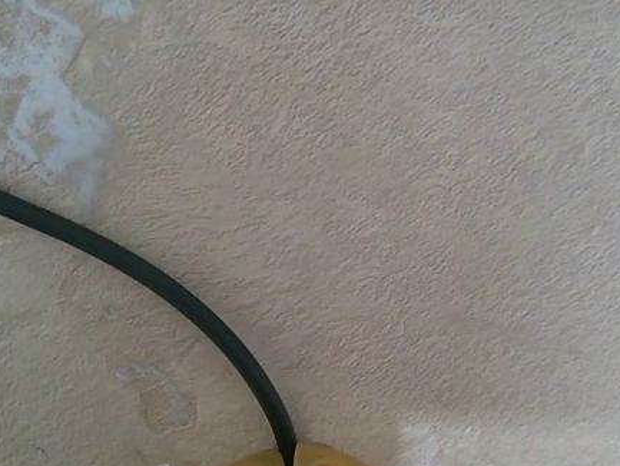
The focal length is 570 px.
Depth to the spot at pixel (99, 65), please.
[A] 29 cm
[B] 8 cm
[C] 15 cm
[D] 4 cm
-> [B] 8 cm
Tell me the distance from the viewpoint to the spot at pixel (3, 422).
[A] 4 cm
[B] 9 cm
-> [B] 9 cm
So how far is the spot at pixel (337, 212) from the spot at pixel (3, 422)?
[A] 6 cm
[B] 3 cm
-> [A] 6 cm
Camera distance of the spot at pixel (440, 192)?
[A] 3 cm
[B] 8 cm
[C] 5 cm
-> [B] 8 cm
